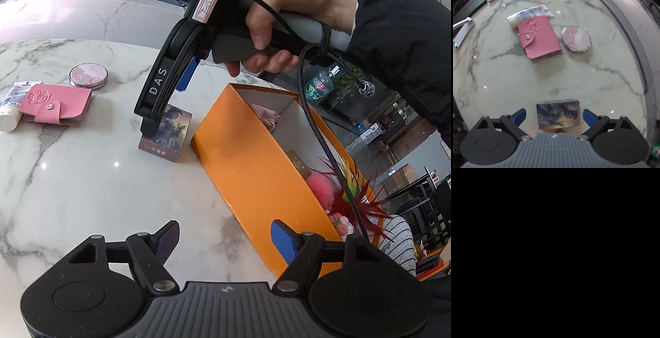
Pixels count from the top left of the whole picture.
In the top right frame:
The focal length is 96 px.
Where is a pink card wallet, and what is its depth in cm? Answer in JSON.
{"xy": [538, 38], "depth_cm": 17.2}
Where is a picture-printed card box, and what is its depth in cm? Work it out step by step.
Location: (558, 114)
Edges: (537, 116), (579, 112)
Apparent size = √((579 - 537)² + (116 - 112)²) = 42 px
True size ≈ 7.6 cm
Depth = focal length · true size / apparent size = 96 · 7.6 / 42 = 17.4 cm
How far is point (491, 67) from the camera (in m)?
0.173
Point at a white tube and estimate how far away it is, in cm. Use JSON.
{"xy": [529, 15], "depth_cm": 18.1}
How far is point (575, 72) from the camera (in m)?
0.203
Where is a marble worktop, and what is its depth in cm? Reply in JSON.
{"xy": [569, 80], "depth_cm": 20.1}
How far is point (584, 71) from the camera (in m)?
0.206
